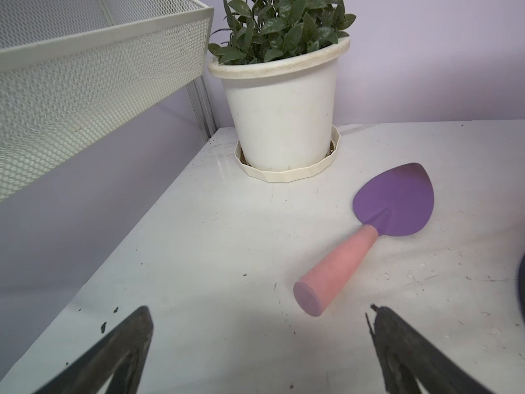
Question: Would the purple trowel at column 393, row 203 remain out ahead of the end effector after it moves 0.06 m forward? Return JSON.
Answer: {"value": true}

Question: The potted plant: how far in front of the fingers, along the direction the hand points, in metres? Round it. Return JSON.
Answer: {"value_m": 0.17}

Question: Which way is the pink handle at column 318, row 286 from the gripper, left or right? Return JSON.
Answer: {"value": "right"}

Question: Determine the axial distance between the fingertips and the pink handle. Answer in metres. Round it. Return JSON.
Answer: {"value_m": 0.05}

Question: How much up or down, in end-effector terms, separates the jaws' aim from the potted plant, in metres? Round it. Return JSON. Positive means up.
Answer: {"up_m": 0.10}

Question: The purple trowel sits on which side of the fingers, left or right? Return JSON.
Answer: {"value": "right"}

